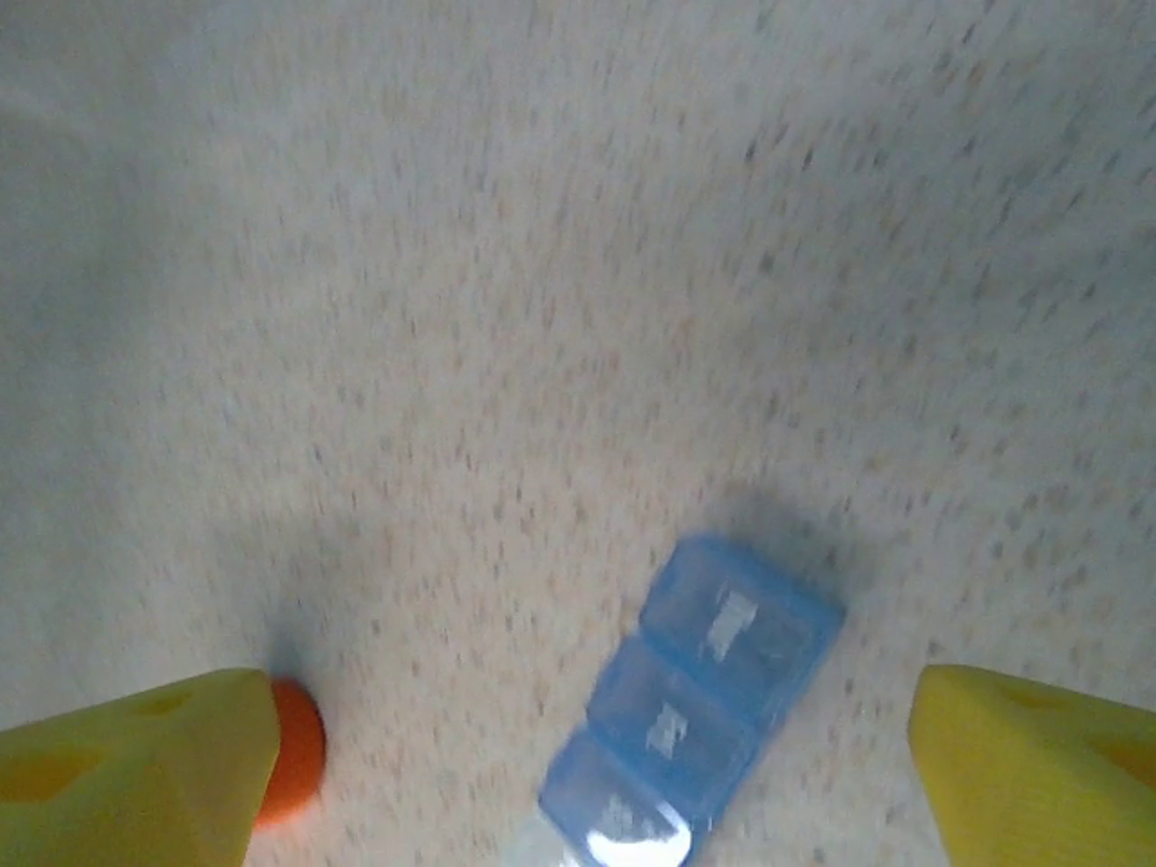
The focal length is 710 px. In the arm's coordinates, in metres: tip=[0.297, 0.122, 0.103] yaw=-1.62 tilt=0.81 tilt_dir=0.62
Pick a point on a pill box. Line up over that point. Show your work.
Pill box: pixel (696, 696)
Spot straight below the gripper: (776, 639)
Gap right in the picture: about -0.018 m
Gap up in the picture: about -0.013 m
Picture right, in the arm's axes = (cos(yaw), sin(yaw)) = (cos(-1.62), sin(-1.62)) = (-0.049, -0.999)
Picture up, in the arm's axes = (-sin(yaw), cos(yaw)) = (0.999, -0.049)
Move = gap right * picture right + gap up * picture up = -0.018 * (-0.049, -0.999) + (-0.013) * (0.999, -0.049) = (-0.012, 0.019) m
New position = tip + move = (0.297, 0.122) + (-0.012, 0.019) = (0.285, 0.141) m
Distance to move = sqrt((-0.012)^2 + 0.019^2) = 0.022 m
Lined up before the move (within 0.02 m)? 0.022 >= 0.02, so no
